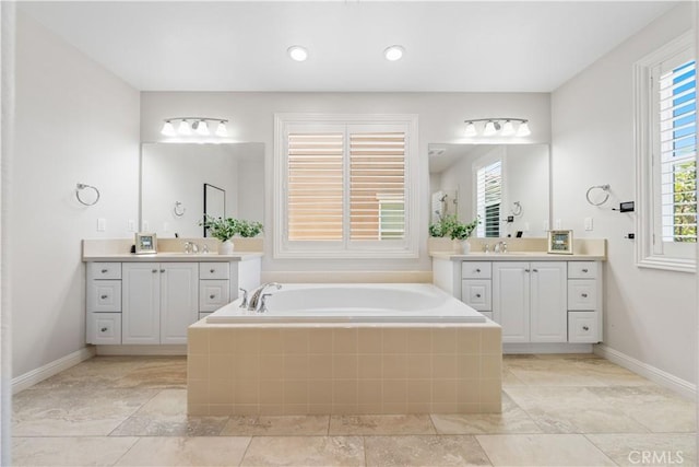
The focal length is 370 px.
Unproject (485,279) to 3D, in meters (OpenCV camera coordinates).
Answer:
(1.09, 0.37, 2.96)

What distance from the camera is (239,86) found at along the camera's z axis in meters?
3.37

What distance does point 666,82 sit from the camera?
239 centimetres

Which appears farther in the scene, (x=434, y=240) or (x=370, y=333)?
(x=434, y=240)

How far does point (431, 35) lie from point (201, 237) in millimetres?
2624

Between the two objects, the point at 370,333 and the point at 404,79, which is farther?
the point at 404,79

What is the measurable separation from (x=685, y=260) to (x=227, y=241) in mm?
3249

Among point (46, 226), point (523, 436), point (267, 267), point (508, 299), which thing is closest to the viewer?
point (523, 436)

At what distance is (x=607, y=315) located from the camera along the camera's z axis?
9.50ft

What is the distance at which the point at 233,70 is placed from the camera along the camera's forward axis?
10.0ft

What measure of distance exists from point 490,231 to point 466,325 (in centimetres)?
175

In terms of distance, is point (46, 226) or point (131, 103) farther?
point (131, 103)

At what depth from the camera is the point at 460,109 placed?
3516 mm

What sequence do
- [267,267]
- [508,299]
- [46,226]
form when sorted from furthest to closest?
[267,267], [508,299], [46,226]

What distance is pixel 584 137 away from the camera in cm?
308

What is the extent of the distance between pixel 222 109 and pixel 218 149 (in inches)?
14.7

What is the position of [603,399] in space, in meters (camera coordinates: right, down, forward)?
(1.50, 0.98, 2.18)

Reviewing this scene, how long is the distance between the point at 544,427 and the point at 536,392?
17.8 inches

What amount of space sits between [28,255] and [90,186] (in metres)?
0.72

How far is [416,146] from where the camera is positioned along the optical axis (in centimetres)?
351

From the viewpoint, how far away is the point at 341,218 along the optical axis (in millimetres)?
3531

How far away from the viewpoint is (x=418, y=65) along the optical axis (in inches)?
117

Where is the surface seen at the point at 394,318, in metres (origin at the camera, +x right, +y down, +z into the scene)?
(0.25, 0.48, 2.07)
